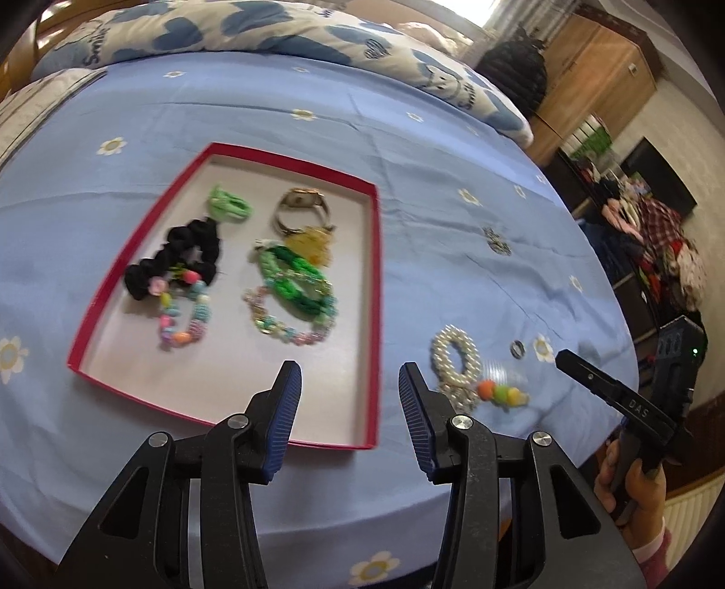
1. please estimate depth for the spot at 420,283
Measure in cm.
29.0 cm
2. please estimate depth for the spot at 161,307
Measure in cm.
17.8 cm
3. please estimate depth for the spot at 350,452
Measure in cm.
17.4 cm
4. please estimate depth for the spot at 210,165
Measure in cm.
27.5 cm
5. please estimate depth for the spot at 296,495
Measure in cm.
14.5 cm
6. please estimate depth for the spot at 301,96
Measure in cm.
44.0 cm
